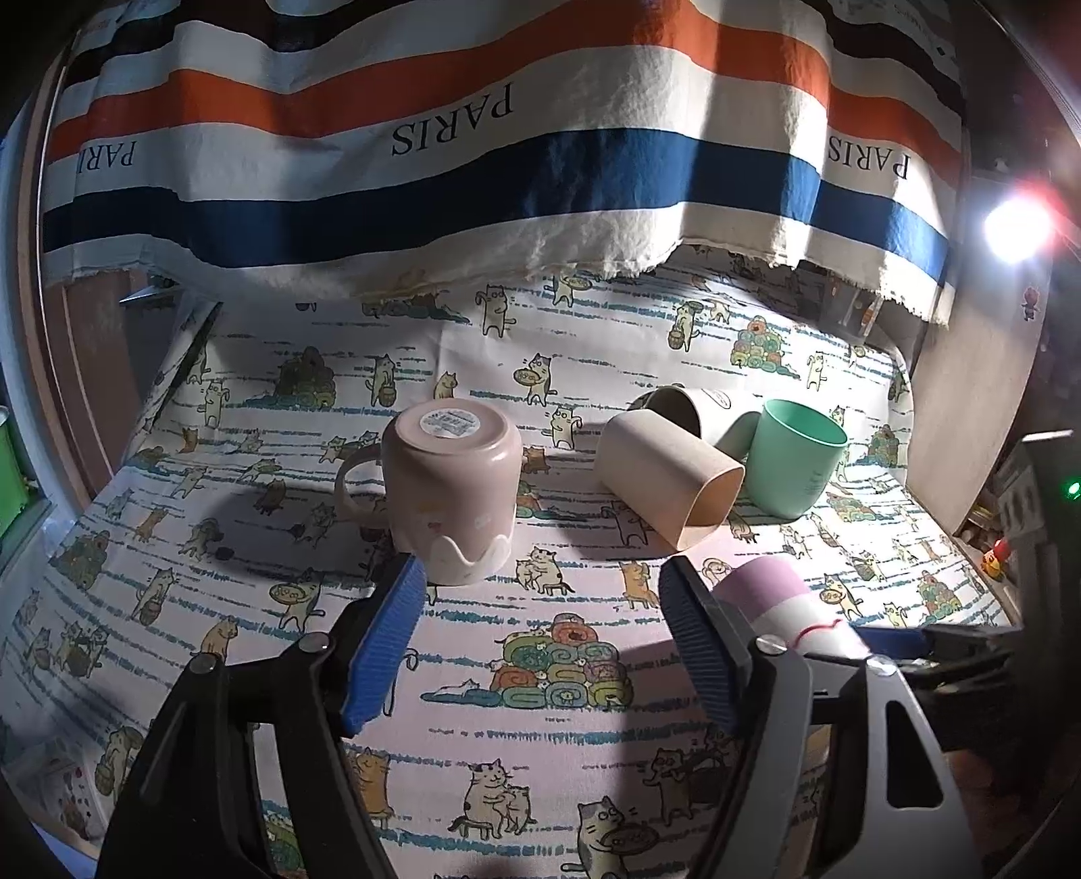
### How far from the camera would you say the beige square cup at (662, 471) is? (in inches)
11.1 inches

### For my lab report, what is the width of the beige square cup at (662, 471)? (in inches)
2.9 inches

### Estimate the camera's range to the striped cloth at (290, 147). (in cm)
24.9 centimetres

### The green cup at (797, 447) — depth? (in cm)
29.8 centimetres

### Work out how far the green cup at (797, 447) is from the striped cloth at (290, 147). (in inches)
20.4 inches

